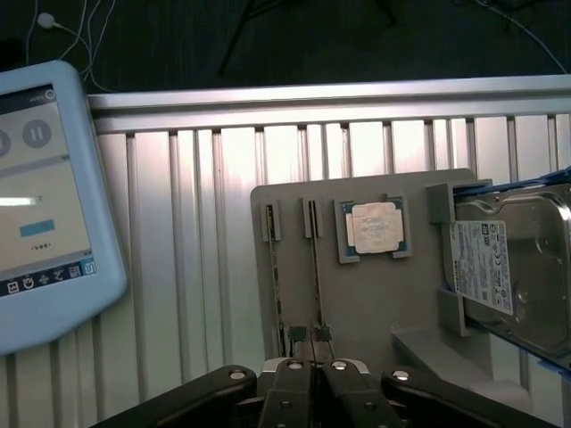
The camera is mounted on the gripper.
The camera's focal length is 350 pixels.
Query: Seen from the camera, which is farther off, the square silver processor chip at pixel 373,228 or the hard drive at pixel 500,267?
Result: the square silver processor chip
Query: How far is pixel 478,146 from me, looking through this camera?
Result: 330 millimetres
Query: Which of the two, the pale blue tablet at pixel 45,195 or pixel 159,13, is further from the camera?
Result: pixel 159,13
Query: Pixel 459,225 from the square silver processor chip at pixel 373,228, distance?
Result: 68 millimetres
Query: What distance separates pixel 273,204 from the camera?
Result: 295 millimetres
Query: Of the two, pixel 459,225 and pixel 441,157, which is closest to the camera?
Result: pixel 459,225
